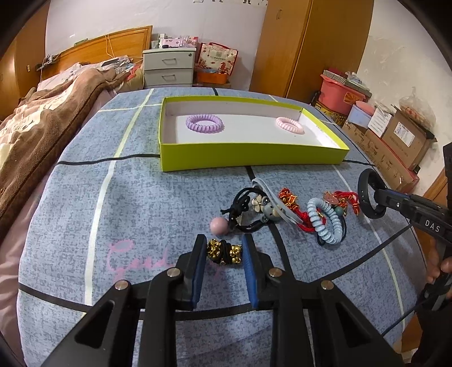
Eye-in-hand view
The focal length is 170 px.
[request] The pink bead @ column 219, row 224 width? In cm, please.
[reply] Maybe 1.4 centimetres.
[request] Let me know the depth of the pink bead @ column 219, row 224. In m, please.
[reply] It's about 0.131 metres away.
